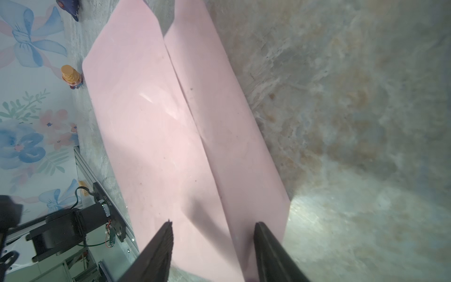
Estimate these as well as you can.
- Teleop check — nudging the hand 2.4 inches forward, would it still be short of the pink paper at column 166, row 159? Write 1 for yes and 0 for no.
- 0
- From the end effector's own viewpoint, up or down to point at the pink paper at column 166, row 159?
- To face the pink paper at column 166, row 159 head-on, the arm should shift in its camera frame up.
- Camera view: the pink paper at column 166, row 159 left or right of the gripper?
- To bring the tool in line with the pink paper at column 166, row 159, nudge it left.
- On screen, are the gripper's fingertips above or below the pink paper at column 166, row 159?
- In the picture, the gripper's fingertips are below the pink paper at column 166, row 159.
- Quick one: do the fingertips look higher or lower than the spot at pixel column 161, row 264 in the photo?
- In the photo, the fingertips appear higher than the spot at pixel column 161, row 264.
